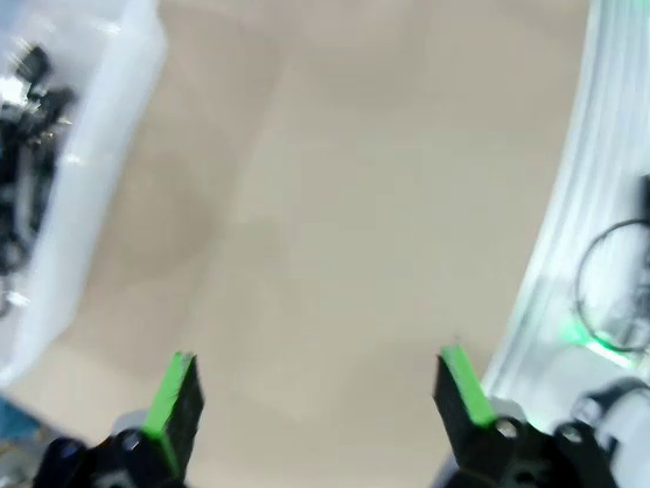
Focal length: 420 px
Given the spot at pixel (102,127) and the spot at pixel (240,158), return the one farther from the camera. Return JSON. -> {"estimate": "spot at pixel (240,158)"}
Straight-line distance, the spot at pixel (231,284) to the spot at pixel (119,180) in mm? Return JSON. -> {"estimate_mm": 139}
What distance separates the spot at pixel (231,284) from the camera in mm? Return JSON. -> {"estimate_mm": 358}
From where this photo was taken, how far away is the spot at pixel (97,68) in mm? Return JSON. -> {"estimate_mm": 332}
I need to know which is nearer the camera, the spot at pixel (127,47) or the spot at pixel (119,180). Return JSON. -> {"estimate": "spot at pixel (127,47)"}
Estimate the distance that separates the spot at pixel (174,329) and the spot at pixel (240,158). (Unit: mm) Return JSON. -> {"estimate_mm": 163}
Camera-to-spot at pixel (174,329) range in mm? Return JSON. -> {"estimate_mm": 360}
